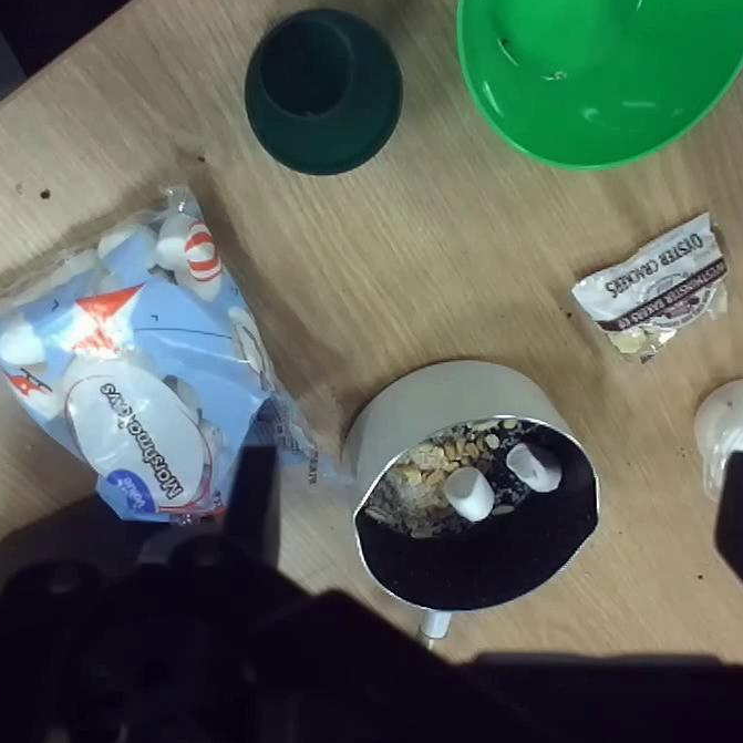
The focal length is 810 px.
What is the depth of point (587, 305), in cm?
54.6
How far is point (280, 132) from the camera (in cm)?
40.9
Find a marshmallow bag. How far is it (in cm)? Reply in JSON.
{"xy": [120, 342], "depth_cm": 44.6}
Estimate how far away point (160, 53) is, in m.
0.439
